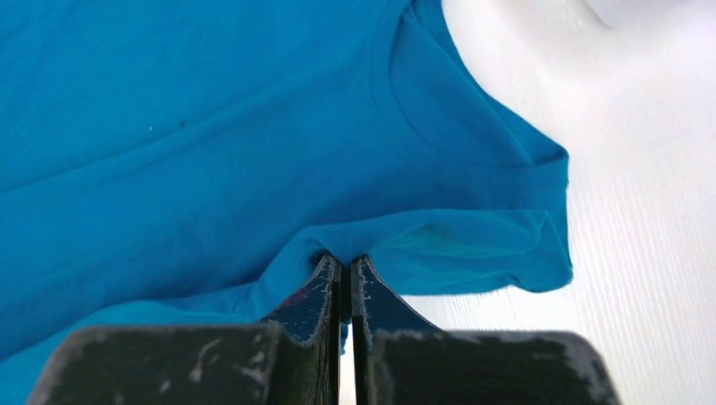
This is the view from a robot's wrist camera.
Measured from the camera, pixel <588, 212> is 260 mm away.
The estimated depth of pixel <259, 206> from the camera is 275 mm.
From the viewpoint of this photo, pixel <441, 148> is 269 mm away.
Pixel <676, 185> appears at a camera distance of 257 mm.
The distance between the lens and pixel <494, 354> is 33 mm.
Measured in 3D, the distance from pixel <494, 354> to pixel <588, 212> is 274 mm.
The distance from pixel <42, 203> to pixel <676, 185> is 478 mm.
